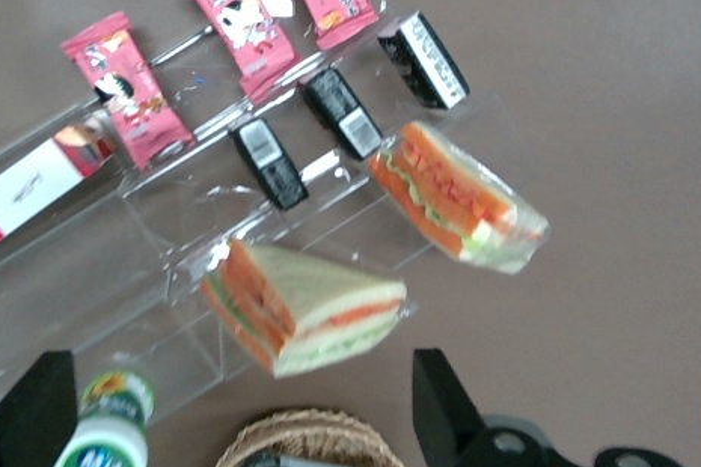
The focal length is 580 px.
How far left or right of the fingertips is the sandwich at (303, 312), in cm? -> Looks like 1.9 cm to the right.
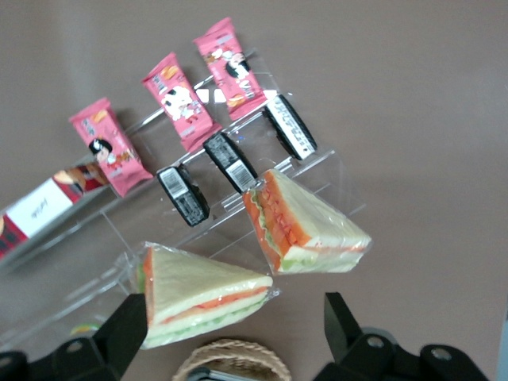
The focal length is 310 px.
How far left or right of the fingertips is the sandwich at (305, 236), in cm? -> Looks like 4.6 cm to the right.
